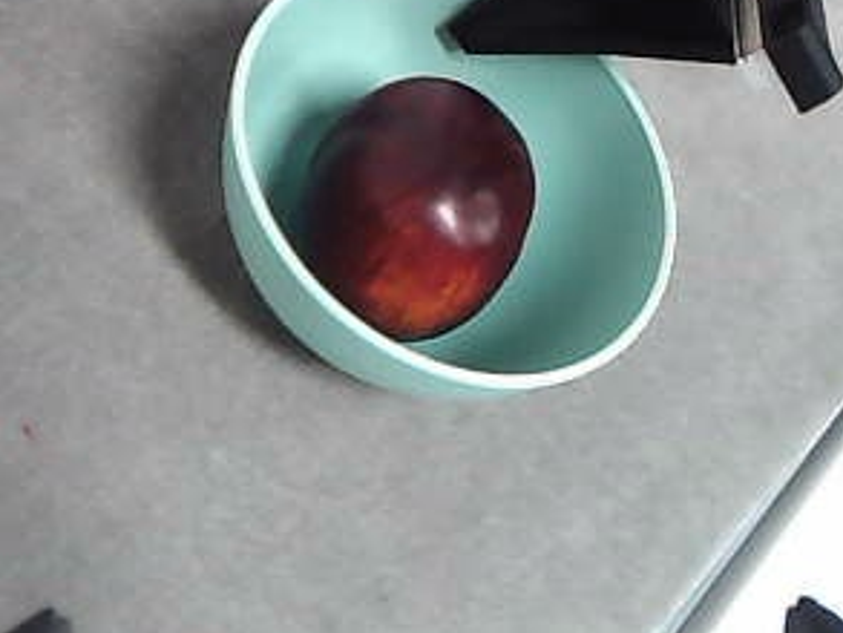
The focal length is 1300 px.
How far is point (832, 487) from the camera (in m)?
0.40
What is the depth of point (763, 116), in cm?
45.5
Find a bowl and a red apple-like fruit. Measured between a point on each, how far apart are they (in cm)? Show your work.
Bowl: pixel (358, 24), depth ≈ 35.0 cm
Red apple-like fruit: pixel (415, 222), depth ≈ 31.0 cm
Offset in the image plane ≈ 5.9 cm
Depth offset = 35.0 − 31.0 = 4.0 cm
Total distance = √(offset in the image plane² + depth offset²) = √(5.9² + 4.0²) = 7.1 cm
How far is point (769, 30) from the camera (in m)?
0.31
